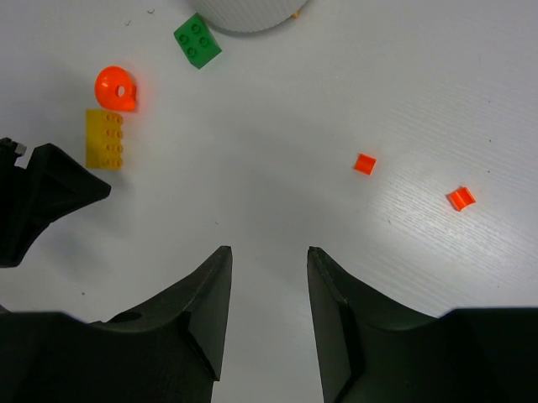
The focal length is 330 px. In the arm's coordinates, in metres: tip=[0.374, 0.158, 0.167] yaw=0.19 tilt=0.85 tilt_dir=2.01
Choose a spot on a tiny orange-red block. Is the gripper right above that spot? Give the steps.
Tiny orange-red block: pixel (460, 197)
Spot straight below the gripper: (322, 220)
Error right in the image: about 0.122 m
Error up in the image: about 0.022 m
Image right, in the arm's axes = (cos(yaw), sin(yaw)) = (cos(0.19), sin(0.19)) = (0.982, 0.189)
Image up, in the arm's axes = (-sin(yaw), cos(yaw)) = (-0.189, 0.982)
Move = error right * image right + error up * image up = 0.122 * (0.982, 0.189) + 0.022 * (-0.189, 0.982) = (0.116, 0.045) m
Goal = tip + move = (0.374, 0.158) + (0.116, 0.045) = (0.490, 0.203) m
Length of the move = sqrt(0.116^2 + 0.045^2) = 0.124 m
Lined up (within 0.02 m)? 0.124 >= 0.02, so no
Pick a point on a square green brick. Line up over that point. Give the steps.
Square green brick: pixel (198, 45)
Spot straight below the gripper: (322, 220)
Error right in the image: about -0.118 m
Error up in the image: about 0.174 m
Image right, in the arm's axes = (cos(yaw), sin(yaw)) = (cos(0.19), sin(0.19)) = (0.982, 0.189)
Image up, in the arm's axes = (-sin(yaw), cos(yaw)) = (-0.189, 0.982)
Move = error right * image right + error up * image up = -0.118 * (0.982, 0.189) + 0.174 * (-0.189, 0.982) = (-0.149, 0.149) m
Goal = tip + move = (0.374, 0.158) + (-0.149, 0.149) = (0.225, 0.307) m
Length of the move = sqrt((-0.149)^2 + 0.149^2) = 0.211 m
Already lined up (within 0.02 m)? 0.211 >= 0.02, so no
